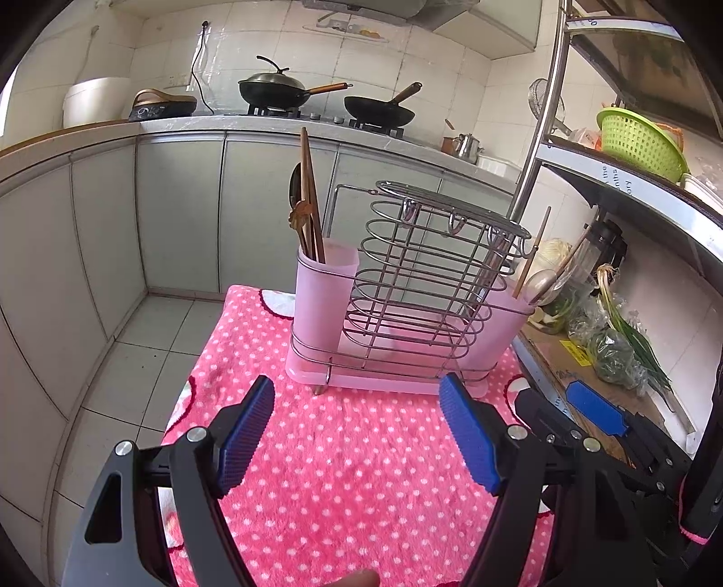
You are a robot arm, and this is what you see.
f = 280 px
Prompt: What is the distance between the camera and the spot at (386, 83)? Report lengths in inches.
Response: About 43.4 inches.

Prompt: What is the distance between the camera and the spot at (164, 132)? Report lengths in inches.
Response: About 25.5 inches.

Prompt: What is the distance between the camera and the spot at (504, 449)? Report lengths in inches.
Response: About 2.8 inches.

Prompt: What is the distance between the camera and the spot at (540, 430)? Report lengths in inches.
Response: About 4.4 inches.

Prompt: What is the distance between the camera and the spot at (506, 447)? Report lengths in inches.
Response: About 2.8 inches.

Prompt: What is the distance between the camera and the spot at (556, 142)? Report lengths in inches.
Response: About 15.7 inches.

